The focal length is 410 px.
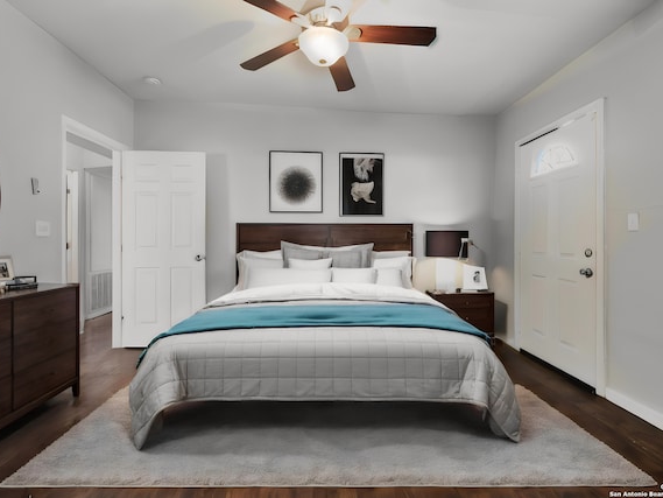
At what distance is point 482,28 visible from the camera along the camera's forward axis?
9.32ft

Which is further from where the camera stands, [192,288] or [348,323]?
[192,288]

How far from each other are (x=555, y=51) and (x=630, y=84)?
0.68 m

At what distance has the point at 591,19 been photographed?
269cm

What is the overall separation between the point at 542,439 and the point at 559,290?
165 cm

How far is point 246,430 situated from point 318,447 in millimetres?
454

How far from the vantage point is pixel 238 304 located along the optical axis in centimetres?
303

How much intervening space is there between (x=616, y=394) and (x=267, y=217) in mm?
3473

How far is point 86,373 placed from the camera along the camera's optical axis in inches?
134

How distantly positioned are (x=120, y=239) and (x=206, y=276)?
0.93 m

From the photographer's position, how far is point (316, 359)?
219 cm

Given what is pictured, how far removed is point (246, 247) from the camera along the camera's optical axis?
445 centimetres

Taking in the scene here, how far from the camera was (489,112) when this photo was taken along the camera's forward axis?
4.62m

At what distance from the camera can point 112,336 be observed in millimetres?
4434

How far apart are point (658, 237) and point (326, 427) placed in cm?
232

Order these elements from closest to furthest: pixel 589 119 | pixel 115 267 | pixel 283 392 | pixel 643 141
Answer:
pixel 283 392 < pixel 643 141 < pixel 589 119 < pixel 115 267

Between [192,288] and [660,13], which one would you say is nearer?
[660,13]

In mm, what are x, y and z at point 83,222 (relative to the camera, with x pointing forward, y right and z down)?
(5505, -3334, -361)

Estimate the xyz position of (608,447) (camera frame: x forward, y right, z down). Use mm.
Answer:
(2133, 1470, 1049)

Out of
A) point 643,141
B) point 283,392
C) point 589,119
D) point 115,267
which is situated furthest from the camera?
point 115,267

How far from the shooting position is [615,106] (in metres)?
2.84

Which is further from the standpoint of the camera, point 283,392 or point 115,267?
point 115,267

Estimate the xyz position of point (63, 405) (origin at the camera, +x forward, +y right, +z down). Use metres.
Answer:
(2.74, -1.79, 1.04)
